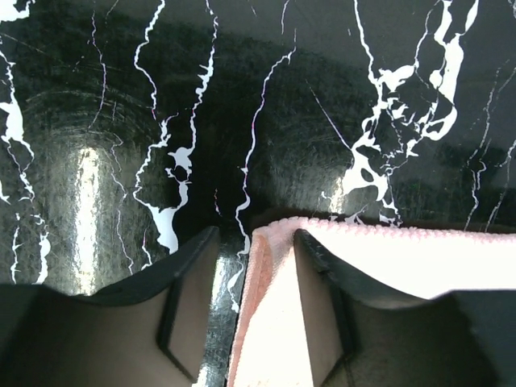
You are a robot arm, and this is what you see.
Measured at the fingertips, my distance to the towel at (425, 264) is ninety-eight millimetres.
